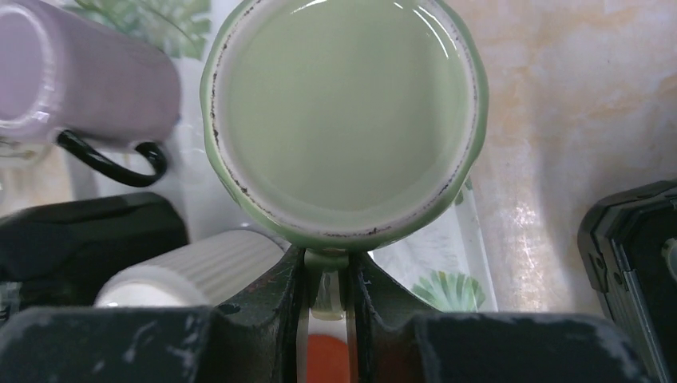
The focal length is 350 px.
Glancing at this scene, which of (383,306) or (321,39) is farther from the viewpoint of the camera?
(321,39)

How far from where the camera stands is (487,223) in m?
0.223

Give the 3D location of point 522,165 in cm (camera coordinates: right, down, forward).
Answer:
(11.6, -1.8, 21.6)

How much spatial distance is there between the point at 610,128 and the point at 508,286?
0.114 metres

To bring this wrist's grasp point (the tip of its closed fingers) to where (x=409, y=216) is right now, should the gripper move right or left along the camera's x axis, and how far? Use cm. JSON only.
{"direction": "right", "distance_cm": 2.5}

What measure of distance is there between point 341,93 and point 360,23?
0.021 meters

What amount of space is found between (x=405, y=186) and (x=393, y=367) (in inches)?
2.47

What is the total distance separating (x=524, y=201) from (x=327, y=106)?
0.170 meters

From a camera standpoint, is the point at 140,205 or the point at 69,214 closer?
the point at 69,214

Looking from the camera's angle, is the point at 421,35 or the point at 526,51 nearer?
the point at 421,35

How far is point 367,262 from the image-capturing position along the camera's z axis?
0.357ft

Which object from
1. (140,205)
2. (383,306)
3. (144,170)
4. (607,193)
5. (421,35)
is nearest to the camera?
(383,306)

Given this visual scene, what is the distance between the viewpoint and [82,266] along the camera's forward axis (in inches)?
7.78

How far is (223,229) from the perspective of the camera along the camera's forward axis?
26.5cm

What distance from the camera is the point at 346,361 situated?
0.238 meters

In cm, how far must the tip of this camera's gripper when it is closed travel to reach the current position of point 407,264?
10.1

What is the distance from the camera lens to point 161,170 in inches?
10.01

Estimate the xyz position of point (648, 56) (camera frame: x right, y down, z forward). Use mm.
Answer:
(178, -79, 196)

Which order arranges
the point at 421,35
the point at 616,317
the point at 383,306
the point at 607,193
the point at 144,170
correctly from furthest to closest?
the point at 144,170 → the point at 607,193 → the point at 616,317 → the point at 421,35 → the point at 383,306

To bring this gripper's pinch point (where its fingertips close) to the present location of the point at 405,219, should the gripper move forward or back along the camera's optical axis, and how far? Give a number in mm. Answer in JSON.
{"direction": "back", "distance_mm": 48}

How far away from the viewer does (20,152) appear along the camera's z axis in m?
0.290

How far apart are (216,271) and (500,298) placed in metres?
0.176

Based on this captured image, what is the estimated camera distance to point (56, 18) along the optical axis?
0.193 meters

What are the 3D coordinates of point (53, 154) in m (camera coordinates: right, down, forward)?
(-0.261, -0.036, 0.313)

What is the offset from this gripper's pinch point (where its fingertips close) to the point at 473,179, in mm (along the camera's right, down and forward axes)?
(92, -30, 74)

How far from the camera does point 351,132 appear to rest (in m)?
0.102

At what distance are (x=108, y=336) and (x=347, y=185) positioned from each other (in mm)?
76
